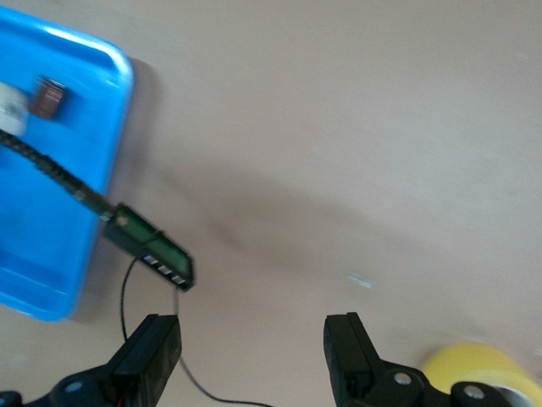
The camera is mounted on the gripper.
Question: What is the distance between the camera and the surface at 27,20?
Answer: 35.3 centimetres

Question: Compute the depth of the surface at 439,373 in camera coordinates.
Answer: 33.2 centimetres

Question: Give the depth of the surface at 493,81 relative to the camera.
Answer: 31.5 centimetres

Question: camera to the surface at 103,258 distance pls
Answer: 40.2 centimetres

Question: Does the surface at 257,179 fall at a range of less than 50 centimetres from the camera?
Answer: yes

Question: what's the real distance the surface at 27,20 to the surface at 103,258
Answer: 27.5 centimetres

Question: Compute the depth of the surface at 362,297 in camera coordinates.
Answer: 35.8 centimetres

Question: quick q: the surface at 211,228 under 20 centimetres from the cam?
Answer: no

